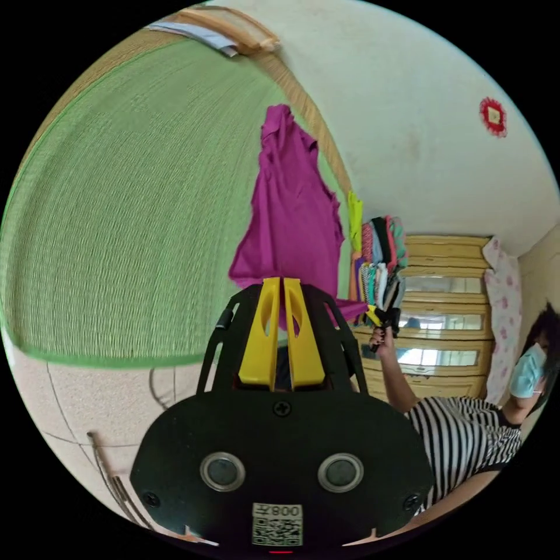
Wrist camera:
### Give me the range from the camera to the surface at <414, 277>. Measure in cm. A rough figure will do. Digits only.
138

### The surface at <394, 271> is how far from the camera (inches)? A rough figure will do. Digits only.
49

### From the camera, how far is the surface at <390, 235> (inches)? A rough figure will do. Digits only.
46

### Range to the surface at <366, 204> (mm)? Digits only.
1152

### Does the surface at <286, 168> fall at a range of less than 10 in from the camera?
no

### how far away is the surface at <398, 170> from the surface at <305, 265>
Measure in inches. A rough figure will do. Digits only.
37

